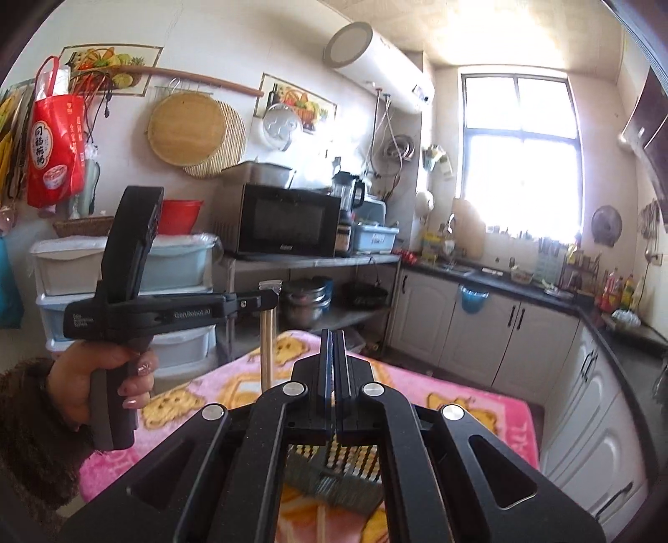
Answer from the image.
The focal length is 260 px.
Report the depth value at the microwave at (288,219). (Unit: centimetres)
95
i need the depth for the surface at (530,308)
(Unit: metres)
1.11
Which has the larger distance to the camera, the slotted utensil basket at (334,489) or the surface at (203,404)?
surface at (203,404)
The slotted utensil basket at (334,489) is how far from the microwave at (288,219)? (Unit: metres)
0.87
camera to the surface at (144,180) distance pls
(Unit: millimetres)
814
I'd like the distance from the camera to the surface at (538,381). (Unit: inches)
41
